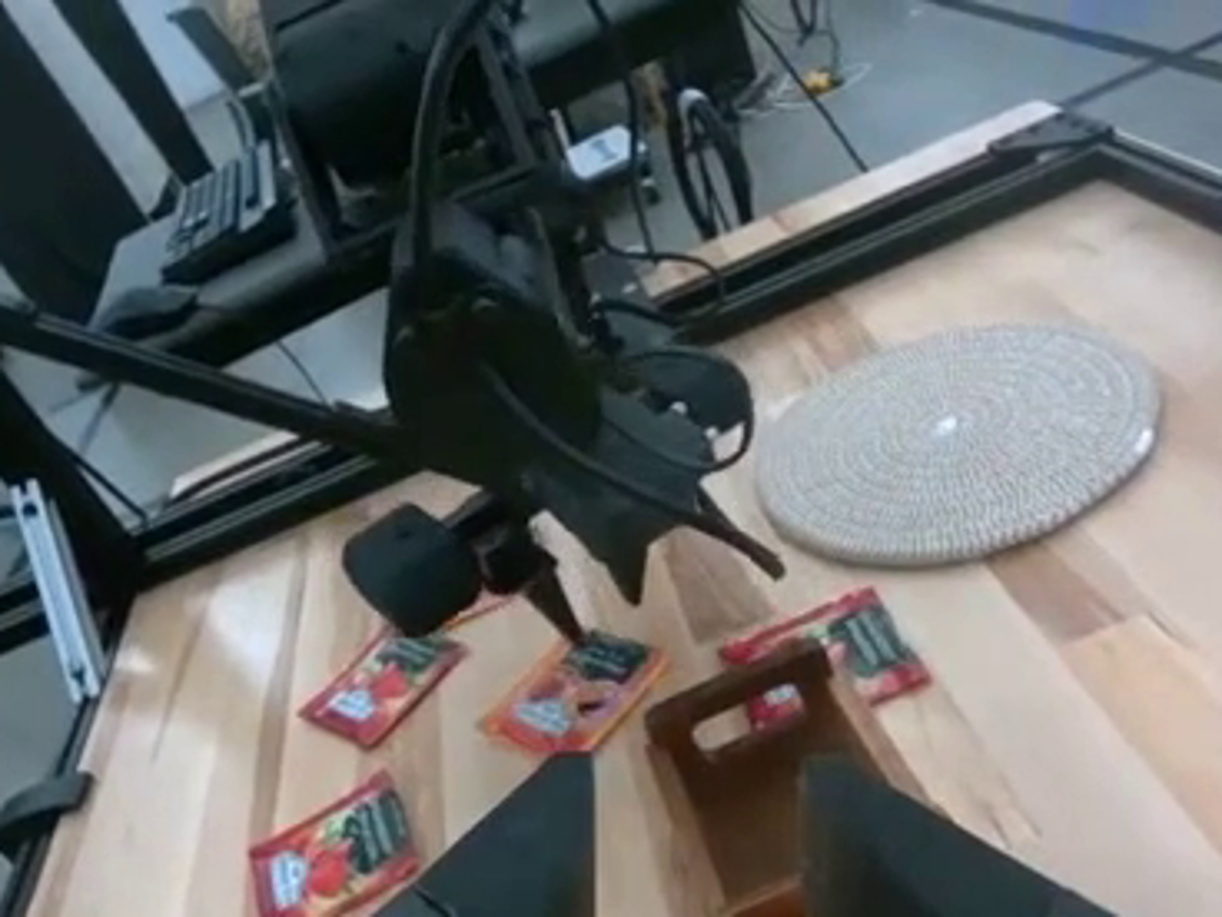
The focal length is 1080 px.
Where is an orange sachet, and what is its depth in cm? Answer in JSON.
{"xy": [576, 692], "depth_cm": 50.5}
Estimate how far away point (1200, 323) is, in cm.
54.3
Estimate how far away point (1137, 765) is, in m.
0.369
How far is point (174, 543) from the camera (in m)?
0.774
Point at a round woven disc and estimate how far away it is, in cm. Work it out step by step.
Pixel: (961, 433)
Edge pixels: (758, 500), (1161, 390)
Span in the image = √((1161 - 758)² + (500 - 390)²) = 418 px
True span ≈ 19.6 cm
Depth = focal length × true span / span in the image = 1080 × 19.6 / 418 = 50.6 cm
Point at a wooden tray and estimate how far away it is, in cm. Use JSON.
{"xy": [732, 739], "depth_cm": 41.9}
